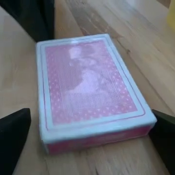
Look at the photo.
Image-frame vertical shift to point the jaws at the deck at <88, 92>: up
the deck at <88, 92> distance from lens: 4in
